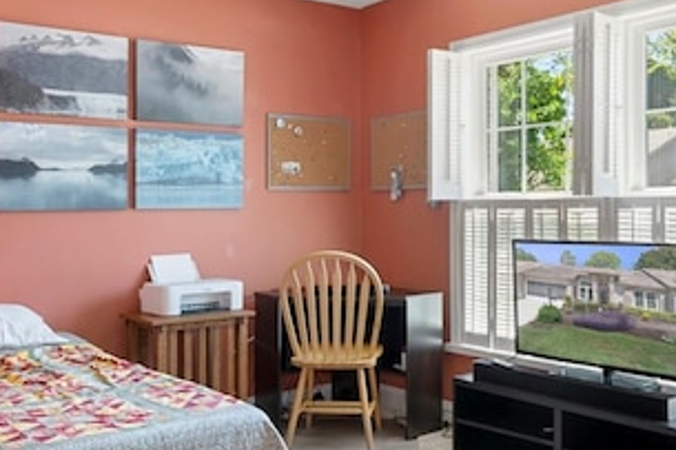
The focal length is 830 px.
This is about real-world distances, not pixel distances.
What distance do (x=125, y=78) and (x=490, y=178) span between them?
6.67 feet

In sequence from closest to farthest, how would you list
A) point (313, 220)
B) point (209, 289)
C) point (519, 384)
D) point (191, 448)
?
point (191, 448) < point (519, 384) < point (209, 289) < point (313, 220)

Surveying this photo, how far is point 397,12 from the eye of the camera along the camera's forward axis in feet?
16.8

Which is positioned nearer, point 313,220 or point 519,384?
point 519,384

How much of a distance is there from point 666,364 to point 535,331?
2.22 ft

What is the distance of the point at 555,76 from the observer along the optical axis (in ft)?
13.8

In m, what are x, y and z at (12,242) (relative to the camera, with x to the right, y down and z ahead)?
(-1.59, 0.09, 4.13)

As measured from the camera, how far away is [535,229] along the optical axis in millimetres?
4225

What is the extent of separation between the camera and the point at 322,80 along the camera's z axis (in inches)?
207

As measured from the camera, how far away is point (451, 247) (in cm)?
468

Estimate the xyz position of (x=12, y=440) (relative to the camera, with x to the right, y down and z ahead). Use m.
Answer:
(-0.84, 0.56, 2.16)

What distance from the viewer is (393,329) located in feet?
15.3

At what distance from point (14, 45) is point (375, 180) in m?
2.19

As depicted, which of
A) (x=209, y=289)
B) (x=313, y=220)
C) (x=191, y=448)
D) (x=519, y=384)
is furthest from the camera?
(x=313, y=220)

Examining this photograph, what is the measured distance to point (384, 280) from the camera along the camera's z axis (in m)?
5.19

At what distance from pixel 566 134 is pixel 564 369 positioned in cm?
118

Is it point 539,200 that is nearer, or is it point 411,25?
point 539,200

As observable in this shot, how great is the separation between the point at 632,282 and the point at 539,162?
3.57 feet

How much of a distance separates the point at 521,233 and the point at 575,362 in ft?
2.92

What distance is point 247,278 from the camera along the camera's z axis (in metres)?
4.92

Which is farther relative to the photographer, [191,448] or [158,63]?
[158,63]

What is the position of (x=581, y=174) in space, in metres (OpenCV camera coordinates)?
(1.12, -0.23, 3.79)

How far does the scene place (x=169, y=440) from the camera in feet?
7.28
